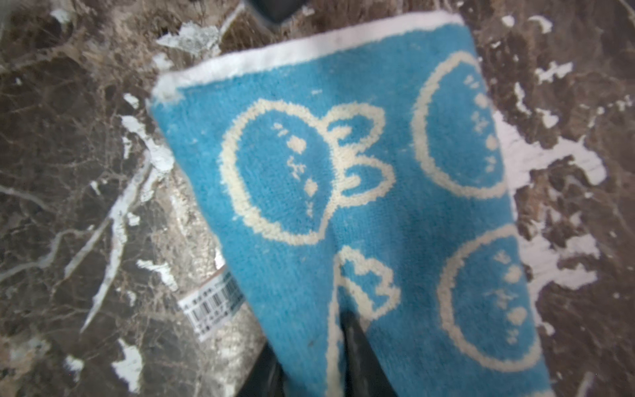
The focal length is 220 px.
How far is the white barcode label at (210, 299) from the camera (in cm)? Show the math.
Actual span ≈ 1.9 cm
Edge pixels: (199, 286), (227, 320)
Apparent span = √((227 − 199)² + (320 − 286)²) = 44 px
Distance from the camera = focal length × actual span / apparent span = 220 × 1.9 / 44 = 9.5 cm
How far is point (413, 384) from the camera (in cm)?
8.9
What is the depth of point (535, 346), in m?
0.095
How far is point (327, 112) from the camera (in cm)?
9.1
